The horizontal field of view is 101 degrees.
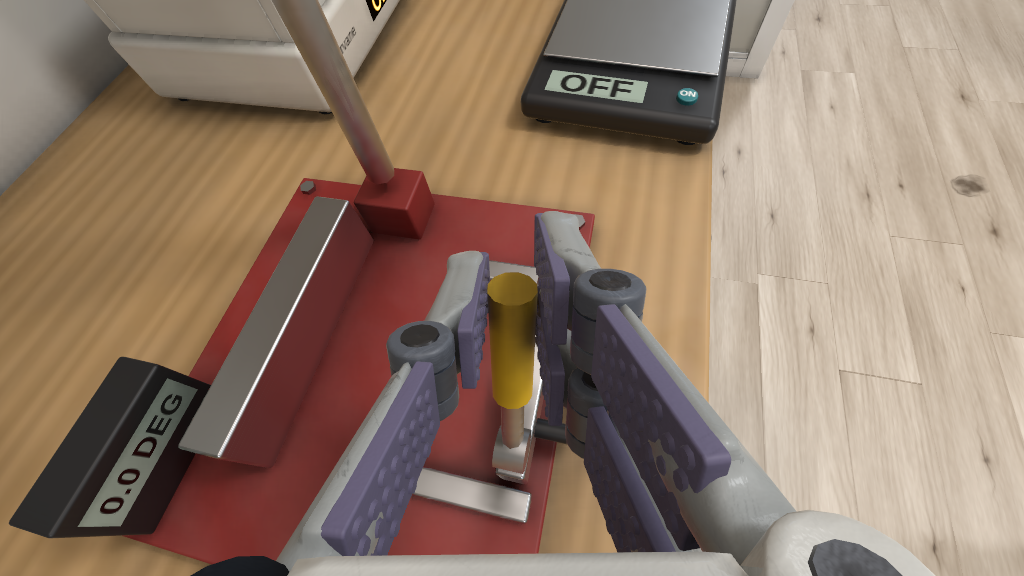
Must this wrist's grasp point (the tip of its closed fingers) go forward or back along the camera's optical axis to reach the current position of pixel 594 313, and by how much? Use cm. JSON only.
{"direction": "back", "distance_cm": 4.5}

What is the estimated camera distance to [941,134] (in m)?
1.47

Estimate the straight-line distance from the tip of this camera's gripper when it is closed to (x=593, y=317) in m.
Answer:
0.05

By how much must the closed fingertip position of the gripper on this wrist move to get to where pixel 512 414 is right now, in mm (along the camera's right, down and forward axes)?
(0, 47, 42)

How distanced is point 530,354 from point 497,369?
0.044 ft

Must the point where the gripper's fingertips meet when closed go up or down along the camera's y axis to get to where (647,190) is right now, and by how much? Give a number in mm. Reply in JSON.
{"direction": "up", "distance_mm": 80}

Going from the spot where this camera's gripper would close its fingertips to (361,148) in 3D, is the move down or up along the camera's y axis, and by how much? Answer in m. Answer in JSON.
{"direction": "up", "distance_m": 0.085}

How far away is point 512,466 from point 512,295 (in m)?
0.10

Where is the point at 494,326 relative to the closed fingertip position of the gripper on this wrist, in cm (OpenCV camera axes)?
(-0.6, 0.9, 0.6)

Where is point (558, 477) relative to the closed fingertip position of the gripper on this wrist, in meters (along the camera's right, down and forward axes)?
(0.026, 0.104, 0.112)

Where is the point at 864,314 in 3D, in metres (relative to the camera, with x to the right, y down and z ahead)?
(0.985, 0.074, 1.195)

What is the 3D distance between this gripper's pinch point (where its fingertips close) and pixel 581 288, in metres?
0.04

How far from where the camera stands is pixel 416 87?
1.369ft

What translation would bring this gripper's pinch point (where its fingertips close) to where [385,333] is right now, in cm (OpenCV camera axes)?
(-8.3, 2.6, 14.8)

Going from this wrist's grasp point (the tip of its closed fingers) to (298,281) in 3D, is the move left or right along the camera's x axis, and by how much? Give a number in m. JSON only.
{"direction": "left", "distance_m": 0.124}

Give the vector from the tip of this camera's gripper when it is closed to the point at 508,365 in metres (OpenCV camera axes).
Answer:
(-0.001, 0.023, 0.016)

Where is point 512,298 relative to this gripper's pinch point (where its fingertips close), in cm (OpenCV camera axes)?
(0.0, -0.1, -0.1)

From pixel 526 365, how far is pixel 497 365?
0.033 feet

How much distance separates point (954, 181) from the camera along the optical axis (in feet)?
4.52

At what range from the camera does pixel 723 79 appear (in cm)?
34.6
